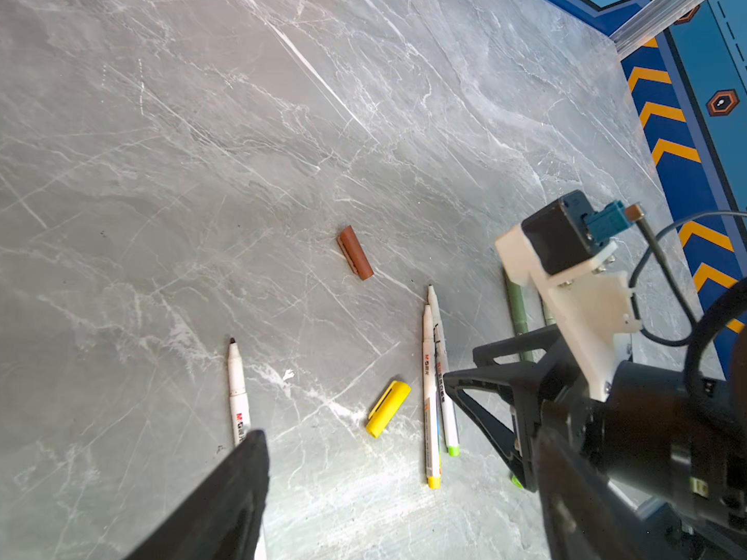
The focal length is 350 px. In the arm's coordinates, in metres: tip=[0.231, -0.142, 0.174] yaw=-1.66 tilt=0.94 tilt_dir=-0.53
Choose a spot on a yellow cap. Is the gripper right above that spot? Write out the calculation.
Yellow cap: at (397, 391)
Where the gripper would land: (271, 415)
Offset right in the picture: about 0.088 m
Offset up in the picture: about 0.014 m
Picture right, in the arm's axes = (cos(yaw), sin(yaw)) = (cos(-1.66), sin(-1.66)) = (-0.089, -0.996)
Picture up, in the arm's axes = (-sin(yaw), cos(yaw)) = (0.996, -0.089)
Move = offset right * picture right + offset up * picture up = 0.088 * (-0.089, -0.996) + 0.014 * (0.996, -0.089) = (0.006, -0.089) m
Goal = tip + move = (0.231, -0.142) + (0.006, -0.089) = (0.237, -0.231) m
Length of the move = sqrt(0.006^2 + (-0.089)^2) = 0.089 m
Lined up (within 0.02 m)? 0.089 >= 0.02, so no
